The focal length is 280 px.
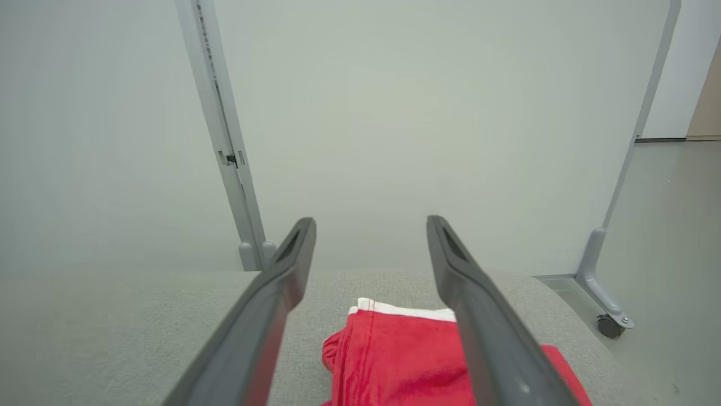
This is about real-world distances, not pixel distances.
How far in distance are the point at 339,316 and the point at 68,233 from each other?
95.1 cm

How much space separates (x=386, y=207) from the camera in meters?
0.738

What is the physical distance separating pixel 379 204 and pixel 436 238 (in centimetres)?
63.8

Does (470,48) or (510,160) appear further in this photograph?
(510,160)

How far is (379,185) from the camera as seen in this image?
714 mm

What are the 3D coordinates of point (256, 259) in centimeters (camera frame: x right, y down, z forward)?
(-30.4, 16.5, 81.2)

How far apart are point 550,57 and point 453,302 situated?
0.725 meters

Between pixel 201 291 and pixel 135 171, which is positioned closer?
pixel 201 291

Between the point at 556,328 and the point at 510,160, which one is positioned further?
the point at 510,160

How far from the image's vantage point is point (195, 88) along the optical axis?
63.3 centimetres

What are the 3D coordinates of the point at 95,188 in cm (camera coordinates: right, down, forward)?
(-72.3, -4.0, 73.6)

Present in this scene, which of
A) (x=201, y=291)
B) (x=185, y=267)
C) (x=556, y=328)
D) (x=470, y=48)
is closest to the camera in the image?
(x=556, y=328)

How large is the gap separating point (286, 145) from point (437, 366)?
58.5 centimetres

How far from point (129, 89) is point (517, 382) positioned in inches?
34.24

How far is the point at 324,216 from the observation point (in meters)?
0.751

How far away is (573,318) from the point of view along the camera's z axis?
363 millimetres

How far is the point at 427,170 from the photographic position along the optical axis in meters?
0.695

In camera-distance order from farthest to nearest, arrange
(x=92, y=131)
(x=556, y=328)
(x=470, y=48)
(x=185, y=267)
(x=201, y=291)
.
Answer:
(x=185, y=267), (x=92, y=131), (x=470, y=48), (x=201, y=291), (x=556, y=328)

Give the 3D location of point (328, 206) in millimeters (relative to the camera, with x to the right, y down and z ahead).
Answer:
(-85, 10, 741)

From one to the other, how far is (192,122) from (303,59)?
0.310 meters

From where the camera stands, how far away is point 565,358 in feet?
0.997

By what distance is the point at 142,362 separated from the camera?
1.002 ft

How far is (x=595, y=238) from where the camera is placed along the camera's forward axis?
2.459 feet
